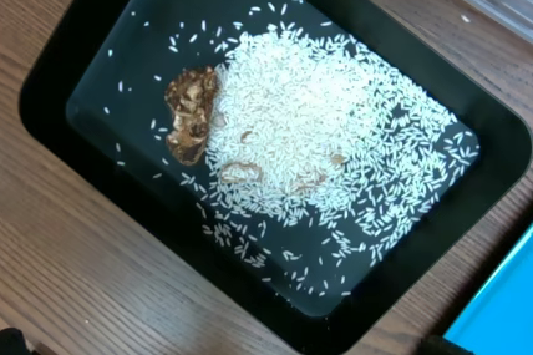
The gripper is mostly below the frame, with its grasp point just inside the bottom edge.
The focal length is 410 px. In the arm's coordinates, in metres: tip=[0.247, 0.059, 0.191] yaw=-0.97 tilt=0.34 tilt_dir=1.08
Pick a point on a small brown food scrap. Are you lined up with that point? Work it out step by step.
Small brown food scrap: pixel (192, 89)
Going straight down, the gripper lands at: (266, 216)
Offset right in the picture ~ -0.047 m
Offset up in the picture ~ 0.084 m
Picture right, in the arm's axes = (cos(yaw), sin(yaw)) = (cos(-0.97), sin(-0.97)) = (0.565, -0.825)
Picture up, in the arm's axes = (-sin(yaw), cos(yaw)) = (0.825, 0.565)
Move = offset right * picture right + offset up * picture up = -0.047 * (0.565, -0.825) + 0.084 * (0.825, 0.565) = (0.043, 0.086) m
New position = tip + move = (0.247, 0.059) + (0.043, 0.086) = (0.290, 0.145) m
Distance to move = sqrt(0.043**2 + 0.086**2) = 0.096 m
Lined up (within 0.02 m)? 0.096 >= 0.02, so no
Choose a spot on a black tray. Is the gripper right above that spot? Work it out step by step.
Black tray: pixel (319, 324)
Going straight down, the gripper lands at: (266, 216)
Offset right in the picture ~ 0.040 m
Offset up in the picture ~ -0.076 m
Picture right, in the arm's axes = (cos(yaw), sin(yaw)) = (cos(-0.97), sin(-0.97)) = (0.565, -0.825)
Picture up, in the arm's axes = (-sin(yaw), cos(yaw)) = (0.825, 0.565)
Move = offset right * picture right + offset up * picture up = 0.040 * (0.565, -0.825) + (-0.076) * (0.825, 0.565) = (-0.040, -0.076) m
New position = tip + move = (0.247, 0.059) + (-0.040, -0.076) = (0.207, -0.017) m
Distance to move = sqrt((-0.040)**2 + (-0.076)**2) = 0.086 m
Lined up (within 0.02 m)? 0.086 >= 0.02, so no
